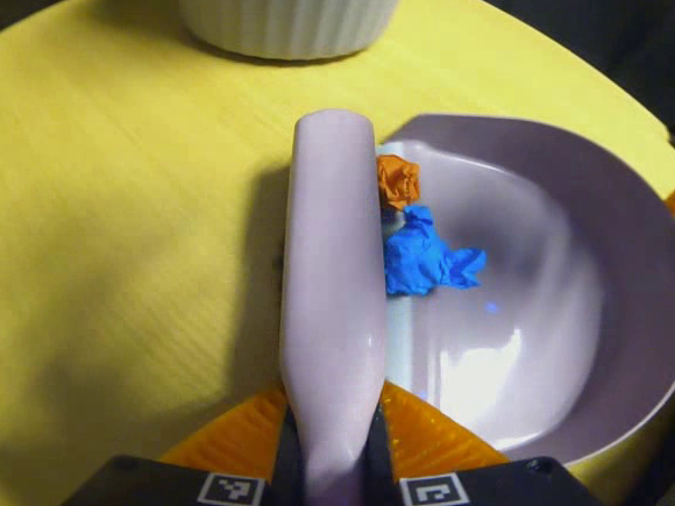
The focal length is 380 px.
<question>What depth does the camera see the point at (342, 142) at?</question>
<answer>0.146 m</answer>
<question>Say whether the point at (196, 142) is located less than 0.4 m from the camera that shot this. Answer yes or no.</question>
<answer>yes</answer>
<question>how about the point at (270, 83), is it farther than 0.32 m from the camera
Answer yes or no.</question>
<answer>no</answer>
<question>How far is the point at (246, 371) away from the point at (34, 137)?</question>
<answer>0.221 m</answer>
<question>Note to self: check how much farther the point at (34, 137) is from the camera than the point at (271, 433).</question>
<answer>0.076 m</answer>
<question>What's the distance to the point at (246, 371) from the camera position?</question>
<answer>0.163 m</answer>
